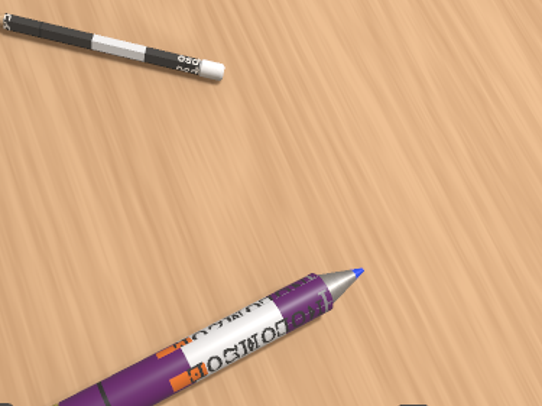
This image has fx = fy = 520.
Q: Checking: how far is the pencil near 104,45 from my camera right now (mm)? No need to be exact. Answer in JSON.
A: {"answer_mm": 222}
Q: Checking: how far is point 218,58 from my camera right now (mm)? No need to be exact. Answer in JSON.
A: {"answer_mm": 239}
Q: Checking: how far is the marker near 179,364 from my camera right now (mm)? No need to be exact. Answer in JSON.
A: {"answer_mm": 170}
Q: Checking: how far is point 416,240 from my camera right now (mm)? No need to be exact. Answer in JSON.
A: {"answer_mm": 227}
